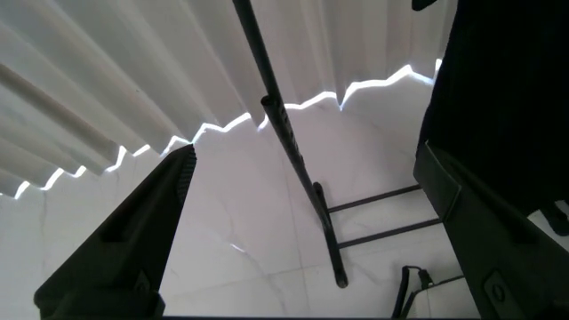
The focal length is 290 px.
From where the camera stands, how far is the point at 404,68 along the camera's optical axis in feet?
4.297

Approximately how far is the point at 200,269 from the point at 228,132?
2.067 feet

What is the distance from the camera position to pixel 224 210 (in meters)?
1.217

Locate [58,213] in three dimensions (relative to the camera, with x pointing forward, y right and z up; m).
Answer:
(1.416, -1.104, -0.260)

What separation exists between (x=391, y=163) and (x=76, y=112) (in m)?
1.332

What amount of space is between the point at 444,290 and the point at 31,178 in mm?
1880

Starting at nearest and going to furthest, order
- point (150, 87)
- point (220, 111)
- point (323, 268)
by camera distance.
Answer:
point (323, 268), point (150, 87), point (220, 111)

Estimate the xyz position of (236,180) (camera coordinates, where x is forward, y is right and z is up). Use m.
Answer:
(1.274, -0.201, -0.086)

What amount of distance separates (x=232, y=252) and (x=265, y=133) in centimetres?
55.1

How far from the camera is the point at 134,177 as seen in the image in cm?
141.5

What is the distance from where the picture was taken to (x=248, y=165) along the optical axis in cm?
129.9

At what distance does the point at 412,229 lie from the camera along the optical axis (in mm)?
1006

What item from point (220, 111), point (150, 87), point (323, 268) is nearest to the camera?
point (323, 268)

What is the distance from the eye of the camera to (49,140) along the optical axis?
1.314 meters

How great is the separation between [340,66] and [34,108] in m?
1.262

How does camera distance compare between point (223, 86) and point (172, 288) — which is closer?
point (172, 288)

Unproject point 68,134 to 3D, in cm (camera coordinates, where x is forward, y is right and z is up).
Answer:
(128.6, -95.4, 11.9)

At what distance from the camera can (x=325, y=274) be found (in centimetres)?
100.2

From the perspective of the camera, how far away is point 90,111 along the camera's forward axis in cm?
124.1

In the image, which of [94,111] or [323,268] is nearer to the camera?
[323,268]

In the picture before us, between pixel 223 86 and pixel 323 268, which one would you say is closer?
pixel 323 268

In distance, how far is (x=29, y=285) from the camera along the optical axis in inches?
49.56

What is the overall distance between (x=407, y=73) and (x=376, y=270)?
0.884 meters
